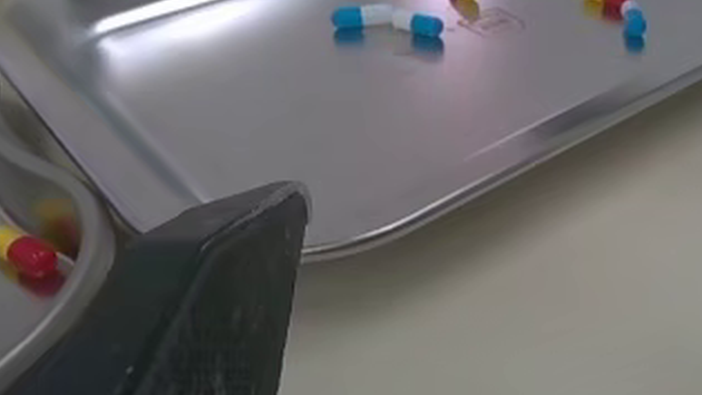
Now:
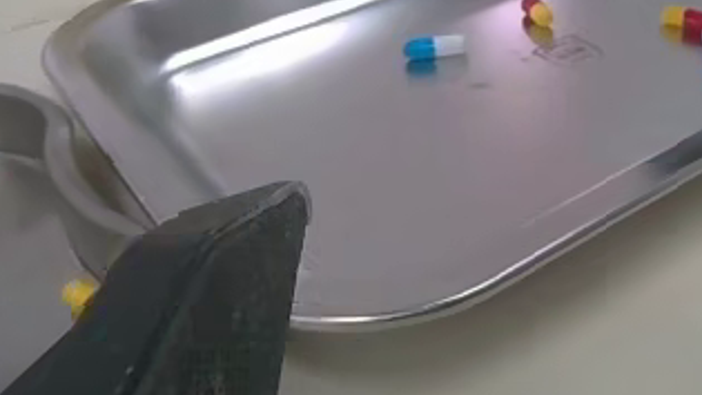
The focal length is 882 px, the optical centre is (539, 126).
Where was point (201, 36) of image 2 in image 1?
[130, 2]
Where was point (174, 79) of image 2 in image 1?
[103, 42]
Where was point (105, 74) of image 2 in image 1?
[32, 35]
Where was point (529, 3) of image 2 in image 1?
out of view
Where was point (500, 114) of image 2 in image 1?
[424, 79]
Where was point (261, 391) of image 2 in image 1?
on the gripper
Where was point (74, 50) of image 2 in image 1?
out of view
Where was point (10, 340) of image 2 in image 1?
out of view
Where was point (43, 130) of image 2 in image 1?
out of view
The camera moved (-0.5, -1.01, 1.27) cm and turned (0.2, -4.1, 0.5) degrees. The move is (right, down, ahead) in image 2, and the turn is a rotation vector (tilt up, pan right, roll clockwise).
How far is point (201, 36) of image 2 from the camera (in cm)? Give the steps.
In image 1: (130, 2)
Lens distortion: small
Corrected for the turn = (130, 2) rotated by (-0.2, 4.1, -0.5) degrees = (204, 12)
Parallax in y = 12 − 36 = -24 px
Pixels from centre = 12 − 126 = -114 px
Depth = (focal length × move down − pixels from centre × move ahead) ÷ parallax = (882 × (-1.01) − (-114) × 1.27) ÷ (-24) = (-890.82 − (-144.78)) ÷ (-24) = -746.04 ÷ (-24) = 31.1 cm
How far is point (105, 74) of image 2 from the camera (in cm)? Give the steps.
In image 1: (32, 35)
Lens distortion: small
Corrected for the turn = (32, 35) rotated by (-0.2, 4.1, -0.5) degrees = (112, 45)
Parallax in y = 45 − 74 = -29 px
Pixels from centre = 45 − 126 = -81 px
Depth = (focal length × move down − pixels from centre × move ahead) ÷ parallax = (882 × (-1.01) − (-81) × 1.27) ÷ (-29) = (-890.82 − (-102.87)) ÷ (-29) = -787.95 ÷ (-29) = 27.2 cm
